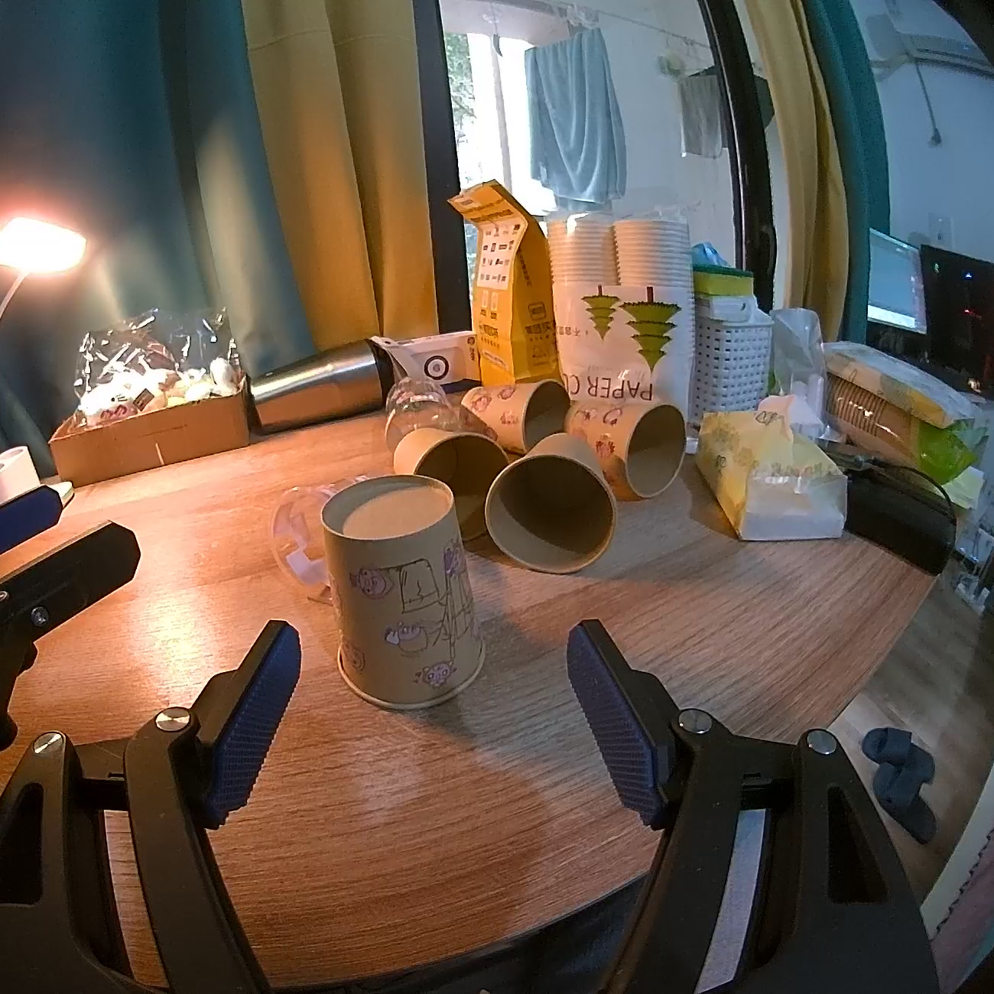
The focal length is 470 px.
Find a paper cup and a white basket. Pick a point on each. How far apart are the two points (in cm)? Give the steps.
Paper cup: pixel (553, 512), depth ~ 29.9 cm
White basket: pixel (731, 367), depth ~ 37.5 cm
Offset in the image plane ~ 25.0 cm
Depth offset = 37.5 - 29.9 = 7.6 cm
Straight-line distance = sqrt(offset in the image plane**2 + depth offset**2) = sqrt(25.0**2 + 7.6**2) = 26.1 cm
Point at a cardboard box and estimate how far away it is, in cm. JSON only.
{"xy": [209, 426], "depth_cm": 48.5}
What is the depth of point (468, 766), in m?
0.165
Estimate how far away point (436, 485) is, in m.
0.197
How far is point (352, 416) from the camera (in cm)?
56.4
